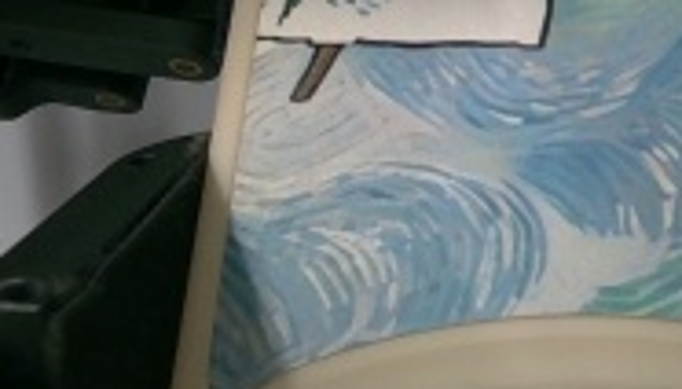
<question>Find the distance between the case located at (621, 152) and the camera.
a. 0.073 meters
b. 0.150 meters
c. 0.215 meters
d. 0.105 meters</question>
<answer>a.</answer>
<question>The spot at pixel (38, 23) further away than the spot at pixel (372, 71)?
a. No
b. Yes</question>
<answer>b.</answer>
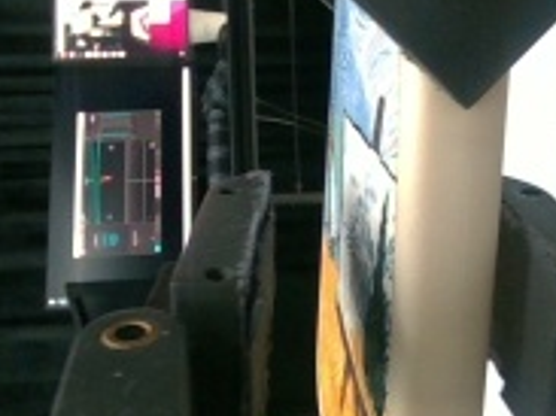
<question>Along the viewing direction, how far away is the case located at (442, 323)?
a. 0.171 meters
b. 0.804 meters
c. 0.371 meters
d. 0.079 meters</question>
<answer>d.</answer>
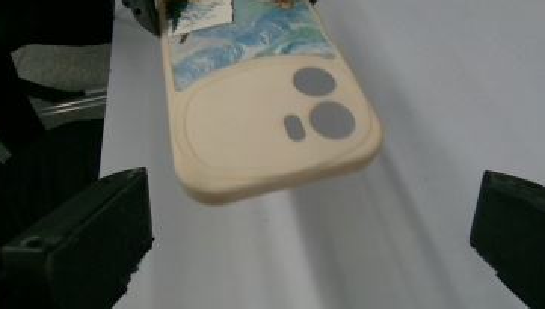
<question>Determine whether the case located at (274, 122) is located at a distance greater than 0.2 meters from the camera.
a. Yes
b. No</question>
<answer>b.</answer>
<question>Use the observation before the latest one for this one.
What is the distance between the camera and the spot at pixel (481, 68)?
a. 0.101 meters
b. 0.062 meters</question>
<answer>b.</answer>
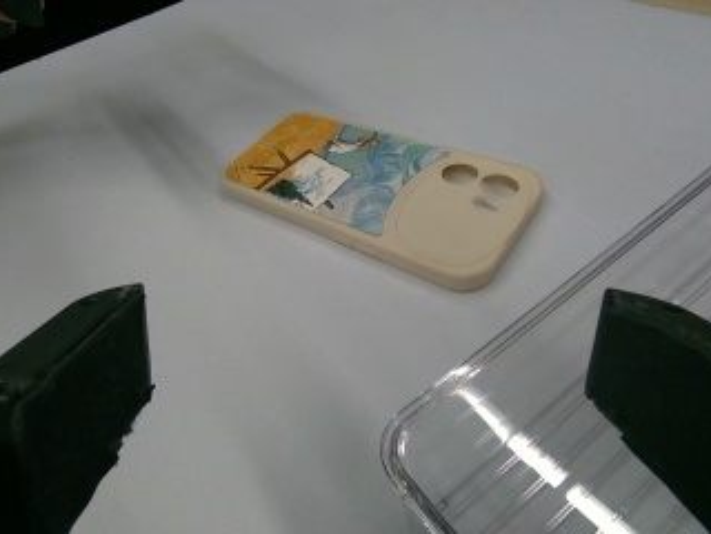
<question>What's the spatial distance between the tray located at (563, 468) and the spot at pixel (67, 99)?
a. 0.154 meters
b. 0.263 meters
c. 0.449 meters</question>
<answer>c.</answer>
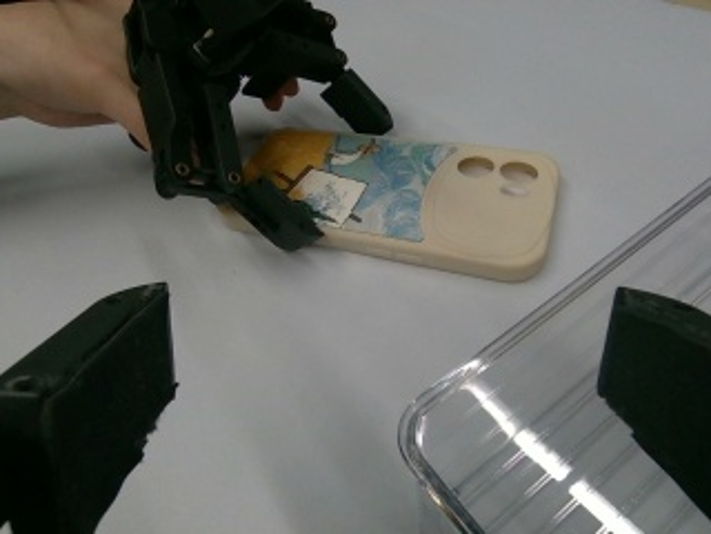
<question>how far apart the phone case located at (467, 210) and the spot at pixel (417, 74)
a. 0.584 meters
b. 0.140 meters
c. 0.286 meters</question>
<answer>b.</answer>
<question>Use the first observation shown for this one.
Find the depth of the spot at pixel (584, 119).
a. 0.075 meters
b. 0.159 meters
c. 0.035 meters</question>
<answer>a.</answer>
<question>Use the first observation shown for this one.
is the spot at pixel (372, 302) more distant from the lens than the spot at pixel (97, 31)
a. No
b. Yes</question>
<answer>a.</answer>
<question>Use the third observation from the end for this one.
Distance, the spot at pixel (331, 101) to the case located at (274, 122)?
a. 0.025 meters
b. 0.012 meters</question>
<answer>a.</answer>
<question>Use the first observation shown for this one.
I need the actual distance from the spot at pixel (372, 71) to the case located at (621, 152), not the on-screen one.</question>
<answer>0.026 meters.</answer>
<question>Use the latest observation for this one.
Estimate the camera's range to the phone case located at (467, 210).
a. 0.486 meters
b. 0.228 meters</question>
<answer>b.</answer>
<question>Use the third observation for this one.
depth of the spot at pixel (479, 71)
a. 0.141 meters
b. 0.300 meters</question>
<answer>b.</answer>
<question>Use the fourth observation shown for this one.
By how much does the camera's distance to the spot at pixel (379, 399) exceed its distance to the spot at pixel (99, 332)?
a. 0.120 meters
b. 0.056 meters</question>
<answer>a.</answer>
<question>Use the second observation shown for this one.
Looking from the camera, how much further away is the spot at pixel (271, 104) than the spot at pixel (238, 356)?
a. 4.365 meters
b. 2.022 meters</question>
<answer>b.</answer>
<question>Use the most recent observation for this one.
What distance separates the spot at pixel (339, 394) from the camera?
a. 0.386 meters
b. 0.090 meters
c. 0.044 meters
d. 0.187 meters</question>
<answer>d.</answer>
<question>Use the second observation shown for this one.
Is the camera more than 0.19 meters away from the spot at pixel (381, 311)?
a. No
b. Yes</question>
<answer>a.</answer>
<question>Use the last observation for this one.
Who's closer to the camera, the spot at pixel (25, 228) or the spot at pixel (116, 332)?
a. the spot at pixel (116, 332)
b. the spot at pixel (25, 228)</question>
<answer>a.</answer>
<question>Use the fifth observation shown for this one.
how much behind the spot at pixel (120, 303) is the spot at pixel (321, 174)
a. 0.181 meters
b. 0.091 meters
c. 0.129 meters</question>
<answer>a.</answer>
